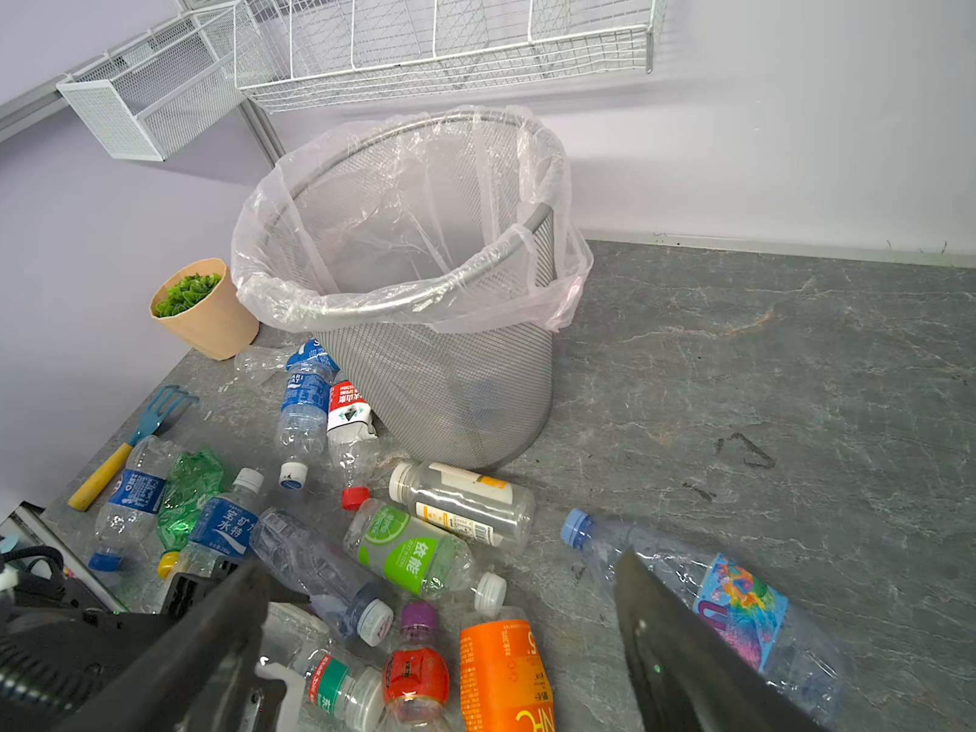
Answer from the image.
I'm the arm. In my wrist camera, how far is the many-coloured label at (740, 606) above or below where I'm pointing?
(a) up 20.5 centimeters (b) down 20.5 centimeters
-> b
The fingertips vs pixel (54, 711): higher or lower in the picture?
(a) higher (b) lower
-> a
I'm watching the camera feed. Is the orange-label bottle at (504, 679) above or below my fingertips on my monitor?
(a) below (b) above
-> a
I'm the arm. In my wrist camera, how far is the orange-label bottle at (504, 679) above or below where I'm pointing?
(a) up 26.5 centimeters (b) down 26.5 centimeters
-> b
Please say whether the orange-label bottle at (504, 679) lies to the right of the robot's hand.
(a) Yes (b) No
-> a
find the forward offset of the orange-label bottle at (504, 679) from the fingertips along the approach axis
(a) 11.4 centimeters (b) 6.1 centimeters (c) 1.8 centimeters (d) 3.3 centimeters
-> a
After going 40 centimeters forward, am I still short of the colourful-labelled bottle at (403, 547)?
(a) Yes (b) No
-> b
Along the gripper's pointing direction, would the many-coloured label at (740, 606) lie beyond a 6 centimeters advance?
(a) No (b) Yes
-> b
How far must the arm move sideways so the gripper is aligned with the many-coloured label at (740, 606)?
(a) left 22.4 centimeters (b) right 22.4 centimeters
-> b
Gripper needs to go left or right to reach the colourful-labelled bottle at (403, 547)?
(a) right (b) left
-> b
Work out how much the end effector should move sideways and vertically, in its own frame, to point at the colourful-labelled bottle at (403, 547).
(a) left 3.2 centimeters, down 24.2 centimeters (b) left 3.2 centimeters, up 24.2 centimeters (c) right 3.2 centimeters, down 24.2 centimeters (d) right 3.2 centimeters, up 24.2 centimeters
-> a
